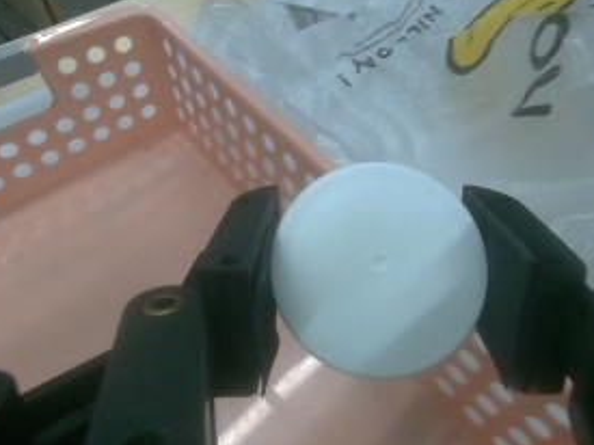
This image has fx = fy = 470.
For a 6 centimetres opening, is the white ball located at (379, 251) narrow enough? Yep.
